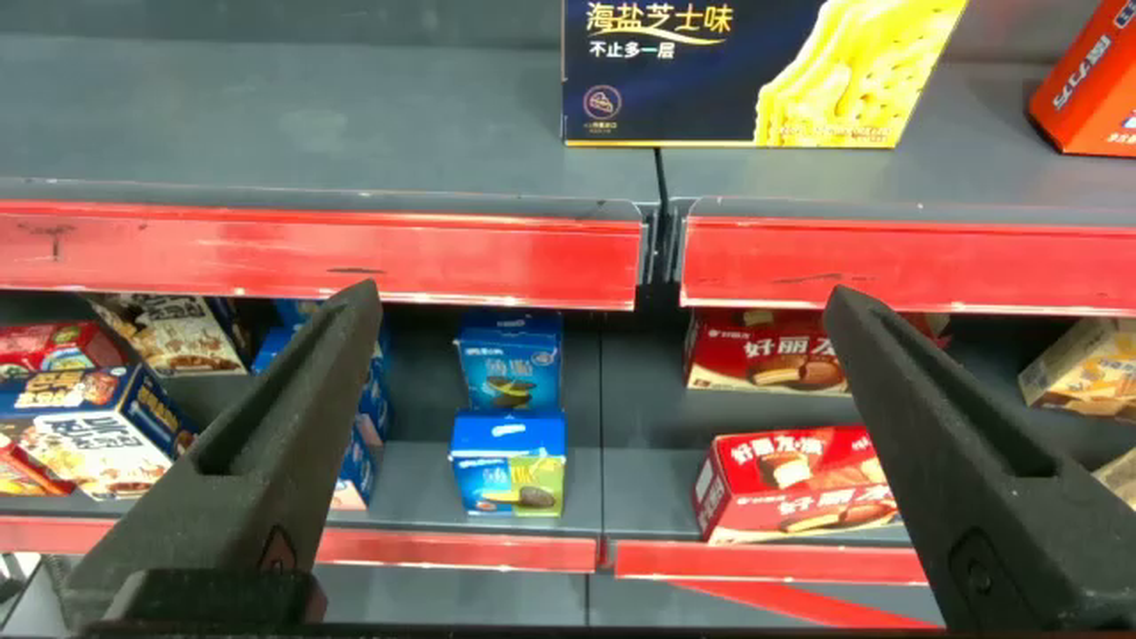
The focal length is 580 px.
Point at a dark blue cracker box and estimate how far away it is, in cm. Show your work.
Position in the image: (510, 339)
Opposite edges: (460, 360), (561, 360)
Apparent span = 561 - 460 = 101 px
Physical span ≈ 8.8 cm
Distance = focal length * physical span / apparent span = 580 * 8.8 / 101 = 50.5 cm
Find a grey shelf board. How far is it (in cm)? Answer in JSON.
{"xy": [977, 169], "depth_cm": 24.1}
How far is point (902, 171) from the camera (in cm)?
24.0
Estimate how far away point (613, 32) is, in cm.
21.4
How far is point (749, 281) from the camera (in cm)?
24.0
